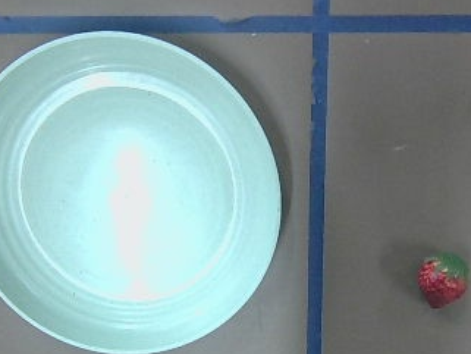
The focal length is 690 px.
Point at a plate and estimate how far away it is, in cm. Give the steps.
Location: (121, 196)
Edge pixels: (118, 33), (118, 353)
Span in pixels = 353 - 33 = 320 px
Real span ≈ 19.9 cm
Distance = focal length * real span / span in pixels = 690 * 19.9 / 320 = 42.9 cm
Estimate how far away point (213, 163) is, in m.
0.428
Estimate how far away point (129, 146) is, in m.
0.426
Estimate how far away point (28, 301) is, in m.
0.441
